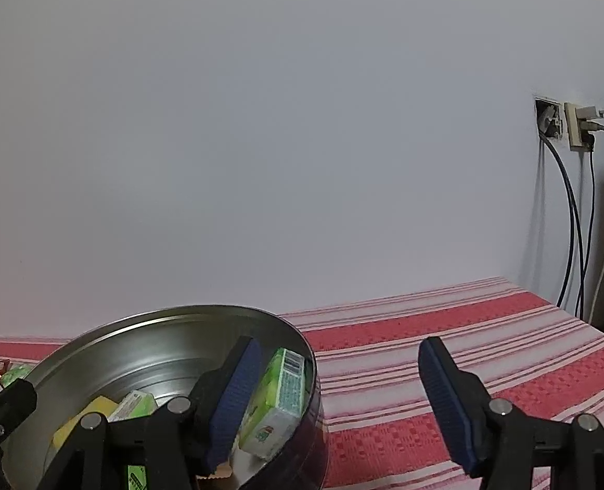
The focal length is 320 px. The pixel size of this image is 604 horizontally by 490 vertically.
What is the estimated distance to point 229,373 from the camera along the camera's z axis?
0.298 feet

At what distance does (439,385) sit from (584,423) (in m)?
0.05

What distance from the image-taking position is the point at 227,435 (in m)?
0.08

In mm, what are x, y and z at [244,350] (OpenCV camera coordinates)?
(-20, 36, 105)

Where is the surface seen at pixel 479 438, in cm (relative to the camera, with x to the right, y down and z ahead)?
(4.4, 4.9, 6.1)

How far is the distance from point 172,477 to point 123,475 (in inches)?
0.89

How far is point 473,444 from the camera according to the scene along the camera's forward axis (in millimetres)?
60

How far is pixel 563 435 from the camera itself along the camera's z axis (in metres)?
0.05

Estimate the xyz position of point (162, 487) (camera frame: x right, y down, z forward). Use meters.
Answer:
(-0.029, 0.048, 0.046)

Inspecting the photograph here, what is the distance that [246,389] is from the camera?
9.7cm

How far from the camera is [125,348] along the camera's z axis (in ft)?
0.90

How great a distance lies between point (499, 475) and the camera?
0.05 metres

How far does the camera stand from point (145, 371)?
27.0 cm

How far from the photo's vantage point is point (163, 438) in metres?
0.06
